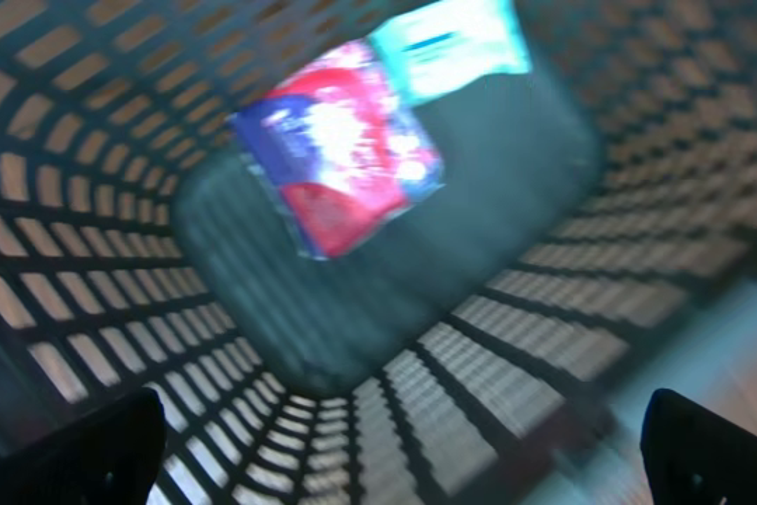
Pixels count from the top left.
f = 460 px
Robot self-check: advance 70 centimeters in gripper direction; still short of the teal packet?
no
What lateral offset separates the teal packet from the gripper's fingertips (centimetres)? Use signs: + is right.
4.9
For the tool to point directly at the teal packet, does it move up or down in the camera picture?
up
